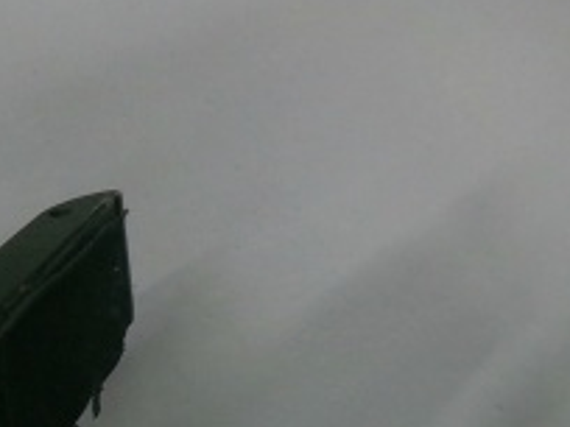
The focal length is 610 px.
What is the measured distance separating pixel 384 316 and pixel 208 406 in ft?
0.12

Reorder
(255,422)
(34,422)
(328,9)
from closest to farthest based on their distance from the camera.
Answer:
(34,422), (255,422), (328,9)

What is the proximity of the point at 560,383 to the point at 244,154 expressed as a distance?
0.08 metres

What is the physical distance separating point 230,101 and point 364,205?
1.60 inches

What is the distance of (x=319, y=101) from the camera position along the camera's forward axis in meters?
0.14

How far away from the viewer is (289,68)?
149 mm

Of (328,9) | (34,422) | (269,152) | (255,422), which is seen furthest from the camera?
(328,9)

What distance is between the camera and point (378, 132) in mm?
142

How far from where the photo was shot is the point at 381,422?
0.373ft

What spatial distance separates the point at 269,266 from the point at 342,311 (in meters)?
0.02

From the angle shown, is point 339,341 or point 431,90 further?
point 431,90

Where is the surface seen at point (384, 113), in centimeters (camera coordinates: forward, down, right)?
(14.5, -2.4, 2.4)

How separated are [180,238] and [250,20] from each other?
0.207 feet

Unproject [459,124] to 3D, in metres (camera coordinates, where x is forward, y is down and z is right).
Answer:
(0.145, -0.022, 0.042)

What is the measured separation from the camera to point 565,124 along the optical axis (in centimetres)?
14.6

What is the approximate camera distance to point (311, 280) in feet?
0.41

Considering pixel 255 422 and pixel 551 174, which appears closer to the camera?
pixel 255 422

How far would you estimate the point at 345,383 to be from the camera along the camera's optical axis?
0.12 meters

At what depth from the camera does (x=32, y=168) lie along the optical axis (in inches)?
5.25

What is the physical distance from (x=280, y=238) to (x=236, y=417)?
1.44 inches

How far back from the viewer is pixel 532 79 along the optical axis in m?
0.15

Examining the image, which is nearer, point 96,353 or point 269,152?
point 96,353

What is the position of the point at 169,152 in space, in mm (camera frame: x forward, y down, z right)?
(137, -14, -26)
